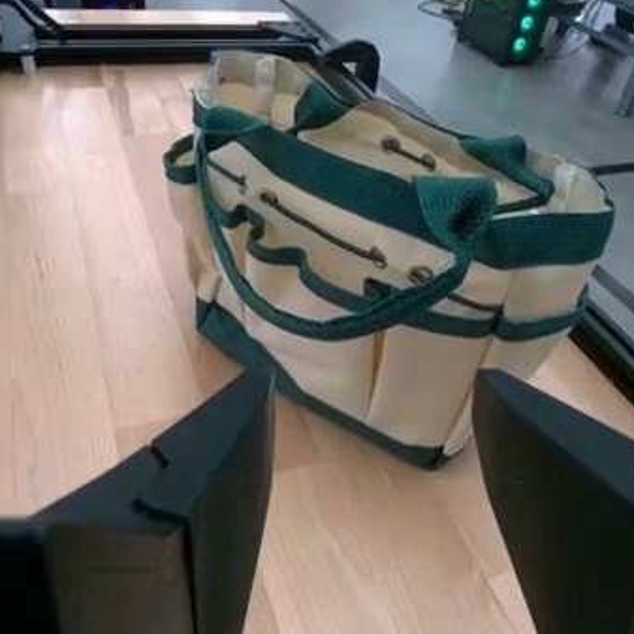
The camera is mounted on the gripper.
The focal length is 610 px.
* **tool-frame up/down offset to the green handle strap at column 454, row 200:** 1.4 centimetres up
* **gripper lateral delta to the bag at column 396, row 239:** 1.5 centimetres to the right
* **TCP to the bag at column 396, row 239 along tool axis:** 12.6 centimetres
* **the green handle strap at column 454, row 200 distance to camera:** 20.5 centimetres
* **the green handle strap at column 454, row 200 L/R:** right
